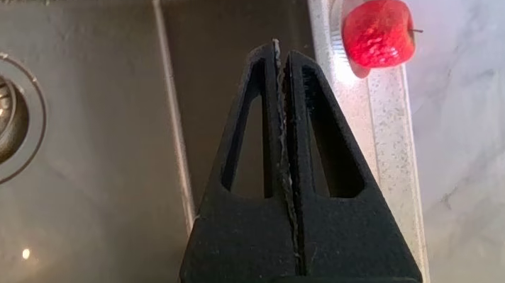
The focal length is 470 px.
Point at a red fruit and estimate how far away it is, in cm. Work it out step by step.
Location: (377, 27)
Edges: (343, 38), (414, 29)
Size in the image = sqrt((414 - 343)**2 + (38 - 29)**2) = 72 px
Physical size ~ 7.4 cm
Depth = focal length * physical size / size in the image = 470 * 7.4 / 72 = 48.3 cm
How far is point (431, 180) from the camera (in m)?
0.570
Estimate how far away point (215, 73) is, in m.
0.570
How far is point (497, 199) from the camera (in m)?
0.534
